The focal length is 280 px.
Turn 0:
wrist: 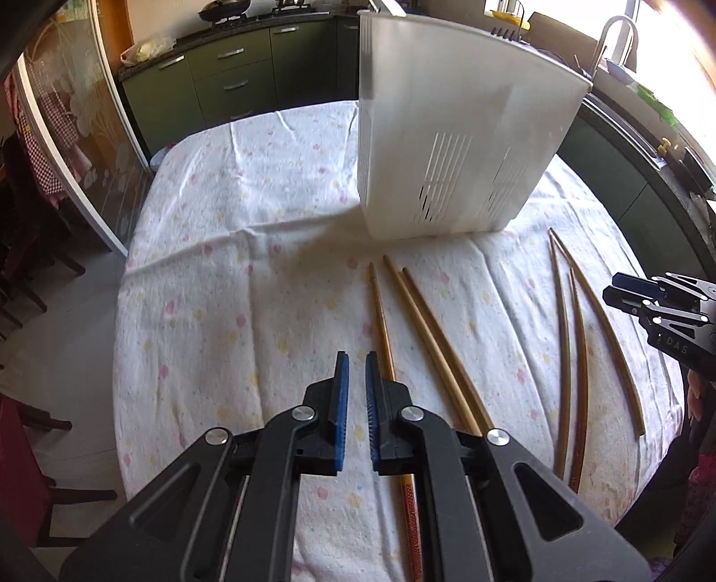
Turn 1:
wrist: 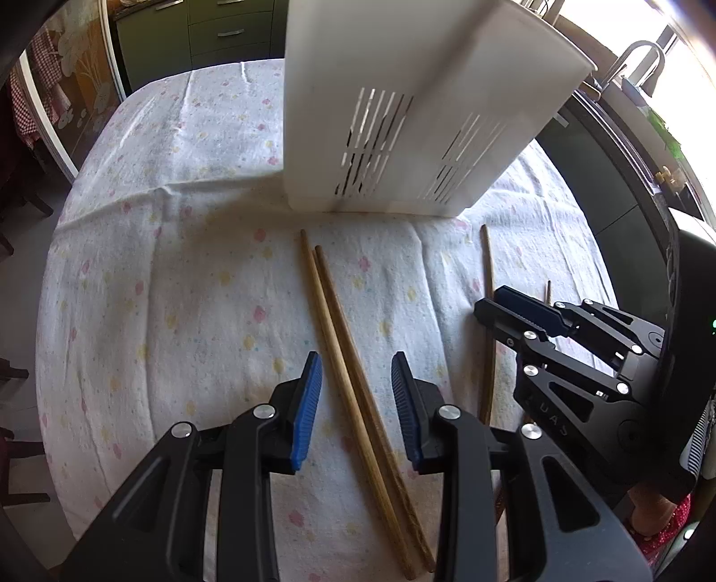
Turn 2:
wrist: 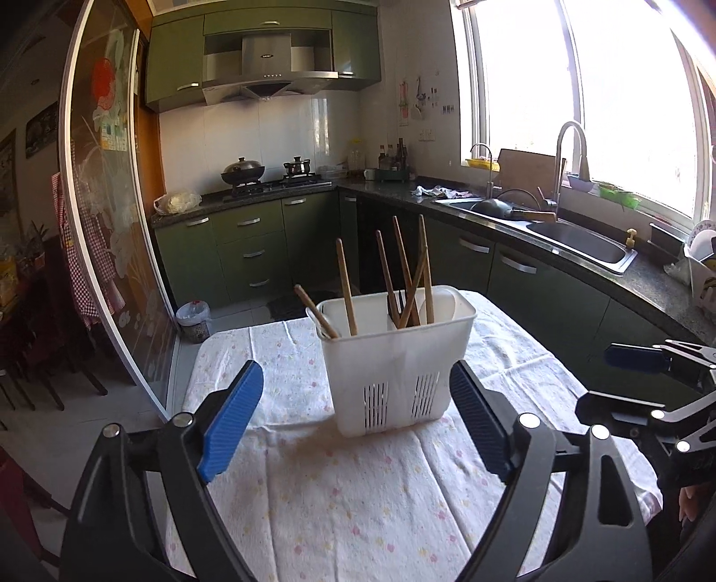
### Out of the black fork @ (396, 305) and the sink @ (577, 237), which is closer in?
the black fork

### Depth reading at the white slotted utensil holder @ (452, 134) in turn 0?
4.9 inches

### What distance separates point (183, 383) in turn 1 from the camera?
4.9 inches

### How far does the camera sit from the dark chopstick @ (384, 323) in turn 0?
6.8 inches

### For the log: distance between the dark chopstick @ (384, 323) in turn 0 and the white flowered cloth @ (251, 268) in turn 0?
4.1 inches

